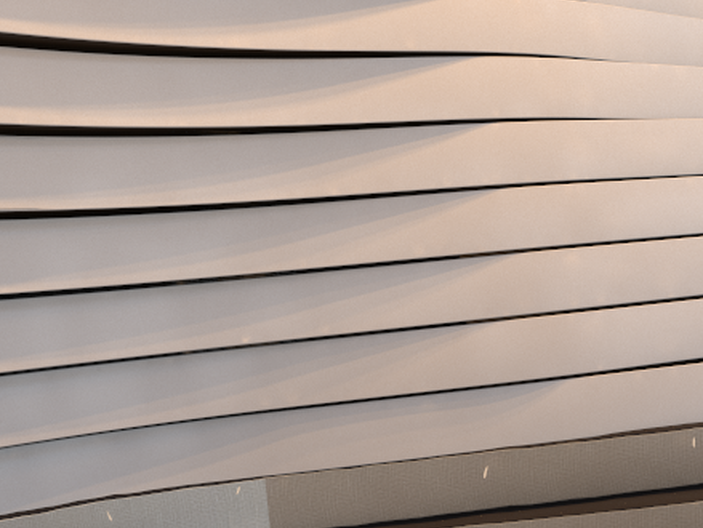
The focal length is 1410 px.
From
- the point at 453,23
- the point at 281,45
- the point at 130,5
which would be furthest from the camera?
the point at 453,23

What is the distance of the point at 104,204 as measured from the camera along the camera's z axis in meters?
3.42

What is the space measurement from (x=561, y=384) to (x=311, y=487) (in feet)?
2.41

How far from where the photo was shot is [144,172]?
3.49 metres

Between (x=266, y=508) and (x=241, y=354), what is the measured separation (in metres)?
0.42

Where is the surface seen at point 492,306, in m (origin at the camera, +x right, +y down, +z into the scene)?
(0.38, 0.12, 3.83)

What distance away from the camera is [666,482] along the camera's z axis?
3.82 m

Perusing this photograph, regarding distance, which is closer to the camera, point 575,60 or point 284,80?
point 284,80

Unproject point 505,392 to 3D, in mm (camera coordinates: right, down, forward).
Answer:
(422, 355, 3852)

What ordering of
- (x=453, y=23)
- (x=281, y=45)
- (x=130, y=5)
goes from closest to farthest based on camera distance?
(x=130, y=5), (x=281, y=45), (x=453, y=23)

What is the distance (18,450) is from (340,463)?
2.70 ft

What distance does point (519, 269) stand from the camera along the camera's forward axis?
3.85 meters

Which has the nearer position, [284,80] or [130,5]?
[130,5]

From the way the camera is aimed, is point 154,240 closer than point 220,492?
Yes

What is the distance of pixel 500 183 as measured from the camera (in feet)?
12.6

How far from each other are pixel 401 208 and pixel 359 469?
0.71 m

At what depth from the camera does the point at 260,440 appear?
3.83 m

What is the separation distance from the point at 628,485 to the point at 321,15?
1510mm

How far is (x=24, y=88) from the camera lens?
3207mm

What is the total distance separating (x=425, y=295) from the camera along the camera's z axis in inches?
150

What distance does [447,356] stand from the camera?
3.82 m

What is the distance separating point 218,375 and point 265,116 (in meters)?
0.70

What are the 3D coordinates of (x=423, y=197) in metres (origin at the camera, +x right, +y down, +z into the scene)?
(0.19, -0.18, 3.79)
